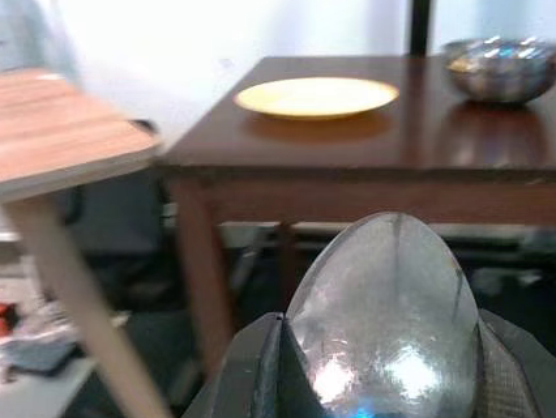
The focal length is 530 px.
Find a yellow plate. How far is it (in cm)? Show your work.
Position in the image: (296, 98)
Edge pixels: (235, 98), (394, 98)
Size in pixels = 394 − 235 = 159 px
Real size ≈ 21.3 cm
Distance from the camera = focal length × real size ÷ size in pixels = 530 × 21.3 ÷ 159 = 71.0 cm
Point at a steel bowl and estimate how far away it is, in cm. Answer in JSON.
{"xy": [494, 71], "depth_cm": 64.1}
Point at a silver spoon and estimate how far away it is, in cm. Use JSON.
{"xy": [381, 314], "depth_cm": 9.6}
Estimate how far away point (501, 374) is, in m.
0.09
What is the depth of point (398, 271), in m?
0.10
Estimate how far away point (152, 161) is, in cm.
53.7
